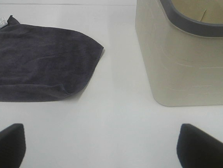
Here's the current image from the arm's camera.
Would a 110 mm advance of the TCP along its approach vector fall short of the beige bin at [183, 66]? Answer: yes
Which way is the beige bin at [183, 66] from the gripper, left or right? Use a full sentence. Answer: Compared with the jaws, the beige bin at [183, 66] is off to the right.
